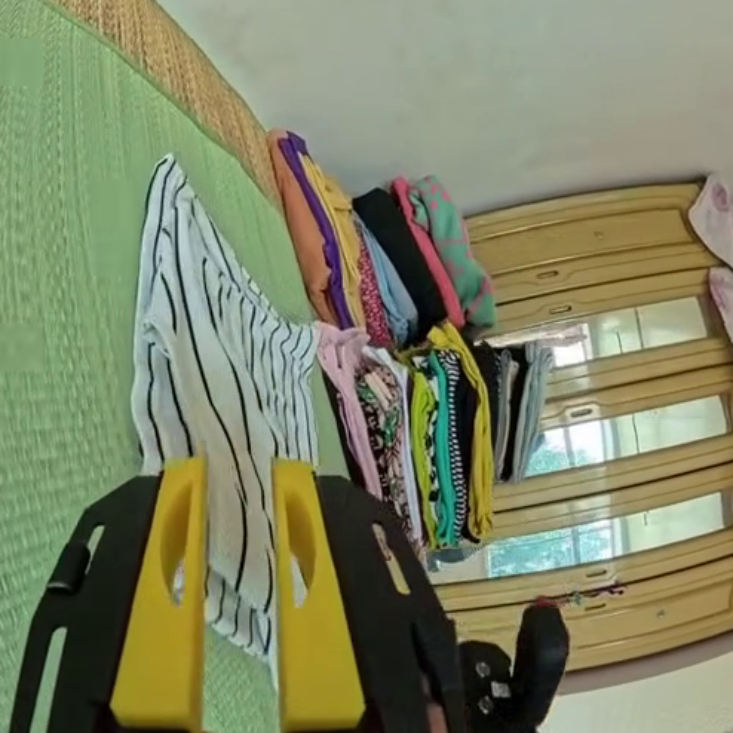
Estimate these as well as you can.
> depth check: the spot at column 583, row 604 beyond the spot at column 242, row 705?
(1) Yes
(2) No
1
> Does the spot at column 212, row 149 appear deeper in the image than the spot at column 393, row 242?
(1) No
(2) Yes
1
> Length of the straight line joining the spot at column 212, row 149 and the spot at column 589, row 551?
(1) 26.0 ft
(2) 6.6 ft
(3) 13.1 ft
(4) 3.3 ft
2
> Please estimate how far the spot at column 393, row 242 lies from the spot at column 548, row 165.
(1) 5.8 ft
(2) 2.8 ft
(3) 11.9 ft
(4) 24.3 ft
2
